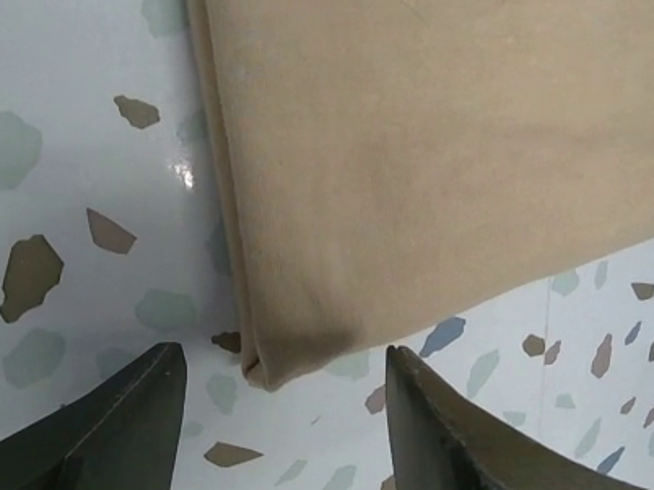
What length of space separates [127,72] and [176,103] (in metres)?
0.013

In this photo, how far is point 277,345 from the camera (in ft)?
0.549

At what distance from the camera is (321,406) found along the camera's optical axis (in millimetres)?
193

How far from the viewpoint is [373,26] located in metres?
0.151

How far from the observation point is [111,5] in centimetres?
12.9

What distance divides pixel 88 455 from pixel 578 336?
21.1 centimetres

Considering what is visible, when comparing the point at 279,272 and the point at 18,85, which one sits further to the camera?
the point at 279,272

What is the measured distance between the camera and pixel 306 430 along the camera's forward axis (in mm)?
194

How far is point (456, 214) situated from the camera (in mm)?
184

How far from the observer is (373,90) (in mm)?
157

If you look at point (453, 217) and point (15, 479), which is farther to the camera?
point (453, 217)

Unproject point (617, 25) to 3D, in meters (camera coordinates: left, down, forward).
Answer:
(-0.088, -0.066, 0.192)

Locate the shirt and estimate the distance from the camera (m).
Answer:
(487, 87), 0.174 m

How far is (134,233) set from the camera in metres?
0.147

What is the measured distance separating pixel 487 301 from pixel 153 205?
0.395 feet

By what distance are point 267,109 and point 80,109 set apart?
40 millimetres

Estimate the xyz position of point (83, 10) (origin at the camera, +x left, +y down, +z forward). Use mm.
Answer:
(49, -47, 127)

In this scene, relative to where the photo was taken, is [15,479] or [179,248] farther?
[179,248]
